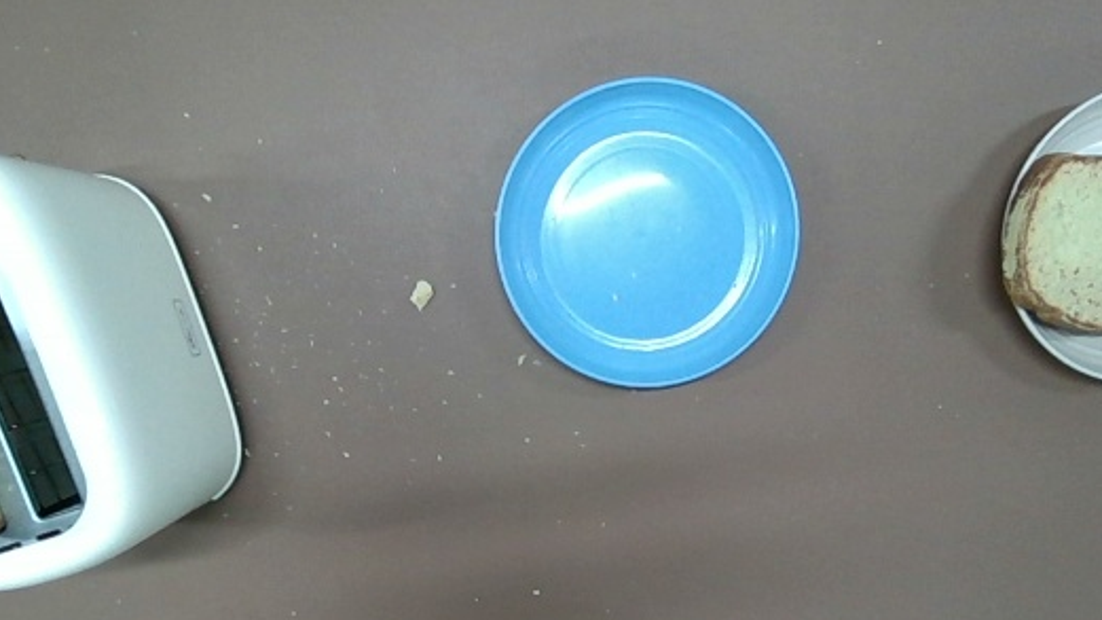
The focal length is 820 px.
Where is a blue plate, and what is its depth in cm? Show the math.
Pixel: (648, 219)
Edges: (648, 79), (648, 386)
Size in the image = 386 - 79 = 307 px
Real size ≈ 19.8 cm
Depth = focal length × real size / size in the image = 820 × 19.8 / 307 = 52.9 cm
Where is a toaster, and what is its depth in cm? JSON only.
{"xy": [41, 274], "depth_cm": 40.1}
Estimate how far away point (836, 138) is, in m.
0.55
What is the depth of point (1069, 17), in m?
0.54
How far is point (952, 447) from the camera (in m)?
0.58
